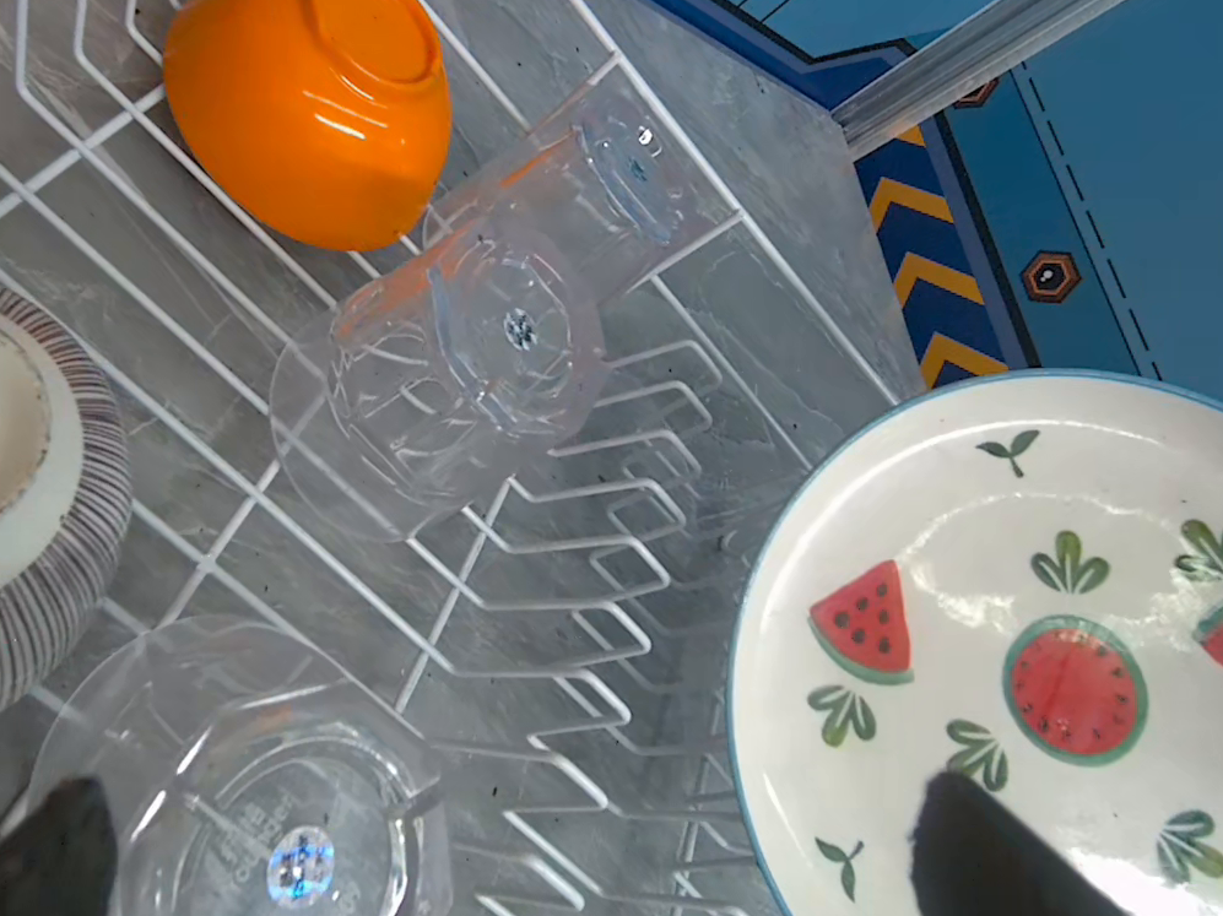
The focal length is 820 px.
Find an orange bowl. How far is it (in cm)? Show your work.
Position in the image: (309, 93)
Endpoints: (168, 100), (449, 100)
Size in the image = 449 - 168 = 281 px
Physical size ≈ 10.1 cm
Depth = focal length * physical size / size in the image = 820 * 10.1 / 281 = 29.5 cm
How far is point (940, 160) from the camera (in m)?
0.82
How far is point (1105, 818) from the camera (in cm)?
25.3
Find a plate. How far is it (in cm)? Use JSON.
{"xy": [1078, 594], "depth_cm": 26.6}
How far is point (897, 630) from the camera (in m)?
0.27
